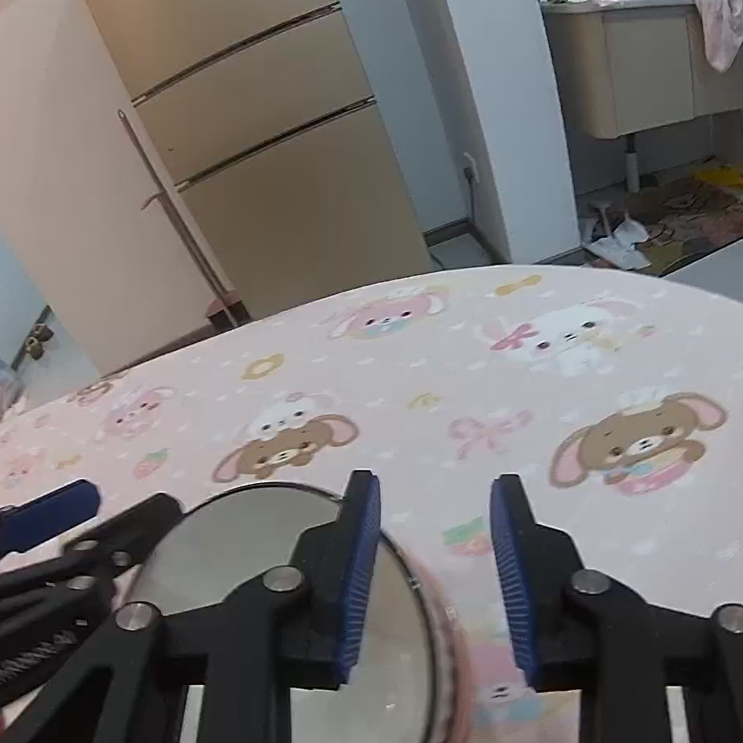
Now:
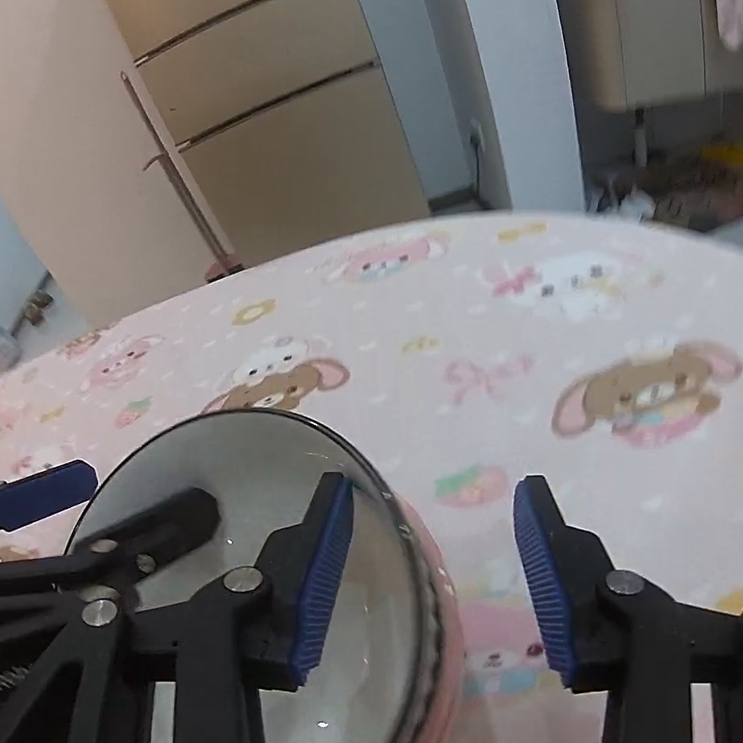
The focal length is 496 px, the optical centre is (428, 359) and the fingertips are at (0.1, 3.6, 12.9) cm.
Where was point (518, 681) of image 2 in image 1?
[523, 710]
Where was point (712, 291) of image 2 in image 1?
[700, 340]
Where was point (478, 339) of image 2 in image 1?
[479, 395]
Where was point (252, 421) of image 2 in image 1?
[285, 496]
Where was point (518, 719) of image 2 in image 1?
out of view
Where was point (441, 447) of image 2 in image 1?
[448, 500]
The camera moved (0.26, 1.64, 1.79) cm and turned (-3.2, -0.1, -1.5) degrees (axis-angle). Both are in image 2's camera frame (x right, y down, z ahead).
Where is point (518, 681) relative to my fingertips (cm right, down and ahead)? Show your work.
In image 1: (523, 710)
Lens distortion: too large to triangulate
Estimated depth: about 14.3 cm
Right of the camera: about 3.1 cm
Down from the camera: about 11.1 cm
Offset = (right, down, depth) - fingertips = (3.1, 11.1, 14.3) - (0.1, 3.6, 12.9) = (3.0, 7.5, 1.4) cm
If I closed now, would that point be between the fingertips? no
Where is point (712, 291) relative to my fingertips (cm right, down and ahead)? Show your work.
In image 1: (700, 340)
Lens distortion: too large to triangulate
Estimated depth: about 24.4 cm
Right of the camera: about 16.0 cm
Down from the camera: about -3.8 cm
Offset = (right, down, depth) - fingertips = (16.0, -3.8, 24.4) - (0.1, 3.6, 12.9) = (15.9, -7.4, 11.5) cm
If I closed now, would that point be between the fingertips? no
